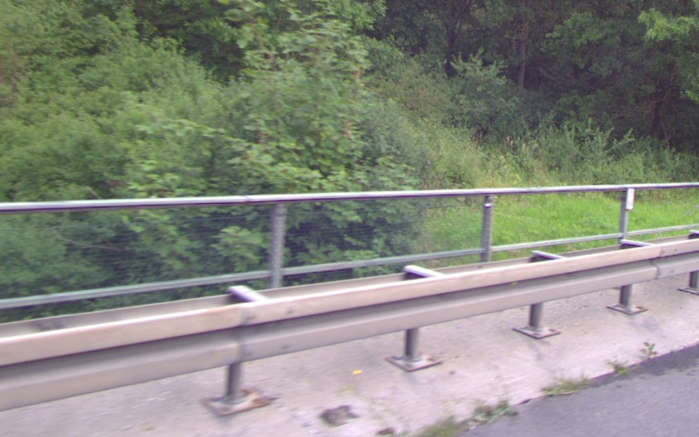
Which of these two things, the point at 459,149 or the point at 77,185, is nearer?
the point at 77,185

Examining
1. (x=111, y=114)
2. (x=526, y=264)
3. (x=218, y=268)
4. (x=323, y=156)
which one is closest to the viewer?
(x=218, y=268)

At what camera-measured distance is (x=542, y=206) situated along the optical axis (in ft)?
42.5

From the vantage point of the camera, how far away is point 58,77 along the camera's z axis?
537 inches

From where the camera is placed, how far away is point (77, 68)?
587 inches

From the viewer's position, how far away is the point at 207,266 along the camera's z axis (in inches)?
305

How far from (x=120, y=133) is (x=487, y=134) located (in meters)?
13.0

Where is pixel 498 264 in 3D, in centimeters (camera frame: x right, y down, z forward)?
(203, 59, 944)

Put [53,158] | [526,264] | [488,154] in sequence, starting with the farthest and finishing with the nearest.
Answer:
[488,154] > [53,158] > [526,264]

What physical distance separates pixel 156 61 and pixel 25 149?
3524 millimetres

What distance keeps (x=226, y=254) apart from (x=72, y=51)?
9.15 metres

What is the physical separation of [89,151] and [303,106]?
3563mm

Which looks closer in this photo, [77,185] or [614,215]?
[77,185]

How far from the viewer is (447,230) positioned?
1081 cm

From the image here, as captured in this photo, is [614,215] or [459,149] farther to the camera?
[459,149]

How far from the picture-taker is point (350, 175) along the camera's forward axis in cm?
748

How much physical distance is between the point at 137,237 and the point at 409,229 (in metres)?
3.81

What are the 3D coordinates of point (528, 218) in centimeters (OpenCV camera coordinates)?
(297, 0, 1141)

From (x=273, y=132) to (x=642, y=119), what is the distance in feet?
63.5

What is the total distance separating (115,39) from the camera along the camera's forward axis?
14539 millimetres

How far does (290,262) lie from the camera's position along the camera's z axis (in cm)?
863

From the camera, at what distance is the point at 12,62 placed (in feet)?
43.0

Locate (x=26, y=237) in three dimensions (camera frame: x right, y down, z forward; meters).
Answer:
(-3.78, 0.19, 8.60)
